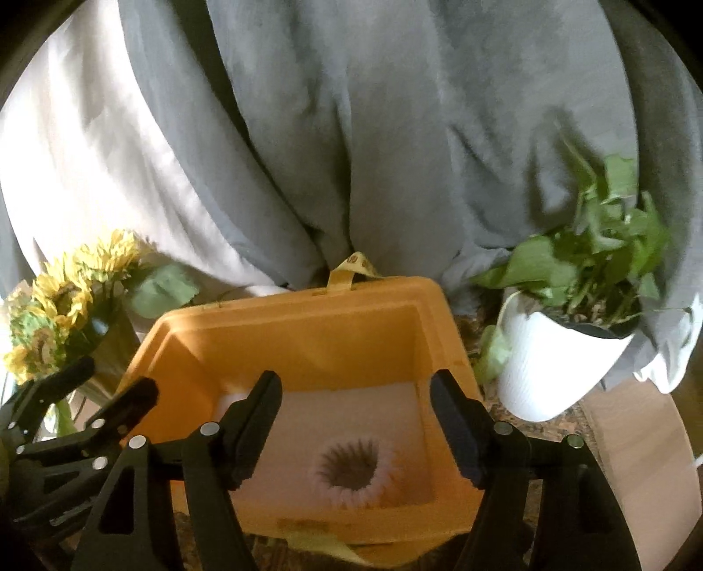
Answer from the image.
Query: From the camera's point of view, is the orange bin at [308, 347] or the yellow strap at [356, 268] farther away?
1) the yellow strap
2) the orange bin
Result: 2
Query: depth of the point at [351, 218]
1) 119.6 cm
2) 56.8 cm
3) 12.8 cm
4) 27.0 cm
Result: 4
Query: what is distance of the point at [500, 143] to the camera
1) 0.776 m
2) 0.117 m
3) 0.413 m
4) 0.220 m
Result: 4
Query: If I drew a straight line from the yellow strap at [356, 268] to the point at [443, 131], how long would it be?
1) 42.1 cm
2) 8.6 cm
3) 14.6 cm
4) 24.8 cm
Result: 3
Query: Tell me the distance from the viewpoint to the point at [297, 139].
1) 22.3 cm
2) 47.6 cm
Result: 1
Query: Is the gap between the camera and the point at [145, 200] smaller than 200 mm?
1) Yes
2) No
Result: 2
